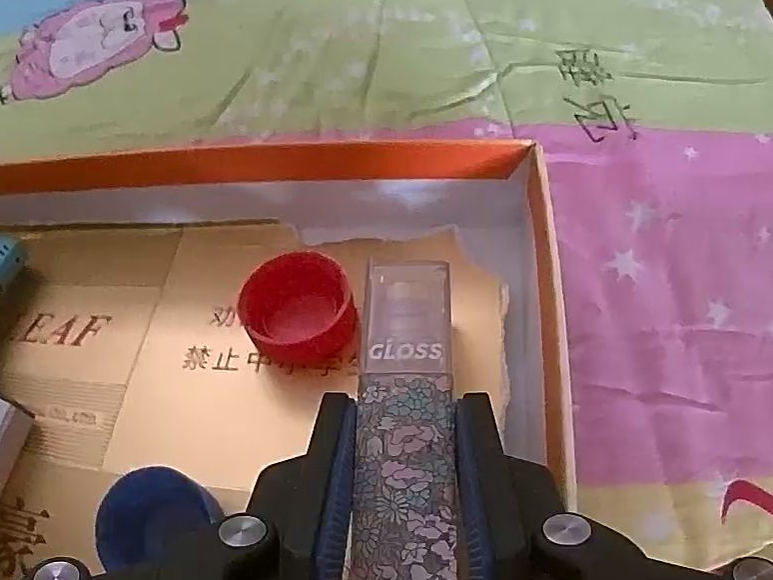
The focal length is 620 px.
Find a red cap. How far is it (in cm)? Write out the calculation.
Position in the image: (297, 305)
Endpoints: (248, 334), (348, 284)
Size in the image = √((348 - 248)² + (334 - 284)²) = 112 px
Real size ≈ 3.0 cm
Distance from the camera = focal length × real size / size in the image = 620 × 3.0 / 112 = 16.6 cm
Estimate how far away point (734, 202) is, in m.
0.188
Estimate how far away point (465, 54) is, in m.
0.246
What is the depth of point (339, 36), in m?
0.260
